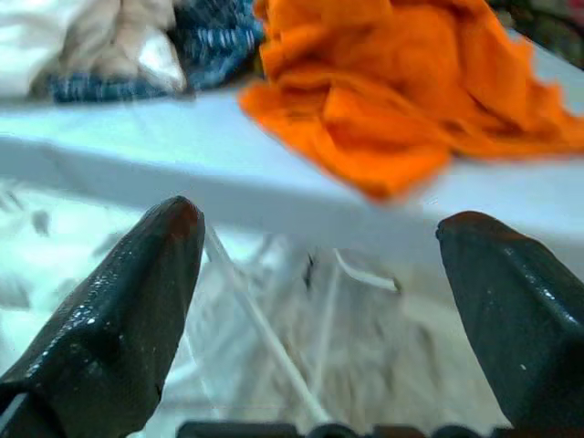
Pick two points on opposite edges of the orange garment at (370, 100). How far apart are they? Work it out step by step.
True span ≈ 21.9 cm
Opposite edges: (239, 100), (561, 100)
Span in the image = 561 - 239 = 322 px
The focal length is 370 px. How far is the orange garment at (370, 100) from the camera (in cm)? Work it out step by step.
Depth = focal length · true span / span in the image = 370 · 21.9 / 322 = 25.2 cm
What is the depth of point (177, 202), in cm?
9.2
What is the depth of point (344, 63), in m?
0.239
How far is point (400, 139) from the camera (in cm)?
21.3
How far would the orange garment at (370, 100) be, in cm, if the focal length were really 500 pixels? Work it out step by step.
Depth = focal length · true span / span in the image = 500 · 21.9 / 322 = 34.0 cm
